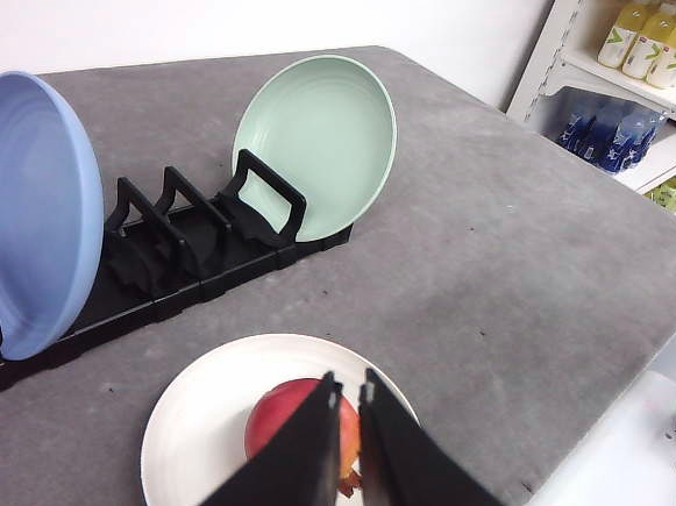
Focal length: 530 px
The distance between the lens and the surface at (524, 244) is 0.690 metres.
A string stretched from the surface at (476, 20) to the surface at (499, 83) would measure 0.326 metres.
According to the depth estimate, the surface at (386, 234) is 0.643 metres from the camera.
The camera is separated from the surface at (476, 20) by 1.386 metres.
